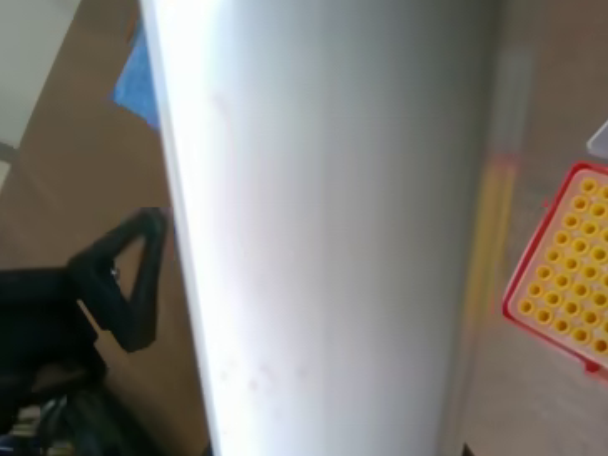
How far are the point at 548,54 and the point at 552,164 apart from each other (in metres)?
0.07

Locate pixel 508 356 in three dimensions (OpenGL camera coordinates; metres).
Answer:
(0.120, -0.075, -0.311)

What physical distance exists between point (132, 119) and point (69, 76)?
201 mm

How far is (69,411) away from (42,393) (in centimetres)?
30.4

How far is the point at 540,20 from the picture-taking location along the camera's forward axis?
34.7 cm

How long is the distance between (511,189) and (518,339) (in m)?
0.09

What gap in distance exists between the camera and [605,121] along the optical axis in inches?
12.08

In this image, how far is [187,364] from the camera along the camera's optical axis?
48.4 cm

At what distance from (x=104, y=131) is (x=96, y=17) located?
7.45 inches

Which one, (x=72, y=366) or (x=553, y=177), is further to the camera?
(x=553, y=177)

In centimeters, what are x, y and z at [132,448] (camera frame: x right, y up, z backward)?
(-14.5, -18.7, -46.4)

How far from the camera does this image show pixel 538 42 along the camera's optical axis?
344mm

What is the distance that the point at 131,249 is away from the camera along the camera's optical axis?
0.31 m

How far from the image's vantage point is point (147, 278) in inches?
11.93

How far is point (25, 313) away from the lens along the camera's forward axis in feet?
0.87

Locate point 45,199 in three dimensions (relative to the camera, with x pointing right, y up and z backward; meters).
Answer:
(-0.335, 0.037, -0.729)

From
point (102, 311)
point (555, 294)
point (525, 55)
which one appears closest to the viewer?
point (555, 294)

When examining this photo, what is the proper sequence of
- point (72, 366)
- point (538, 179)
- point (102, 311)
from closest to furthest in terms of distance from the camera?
point (72, 366) → point (102, 311) → point (538, 179)

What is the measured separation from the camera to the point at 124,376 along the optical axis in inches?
21.21

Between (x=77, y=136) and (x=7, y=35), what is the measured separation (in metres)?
1.16

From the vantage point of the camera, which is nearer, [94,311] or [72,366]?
[72,366]

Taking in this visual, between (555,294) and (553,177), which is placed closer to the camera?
(555,294)

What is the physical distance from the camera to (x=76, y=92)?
29.17 inches
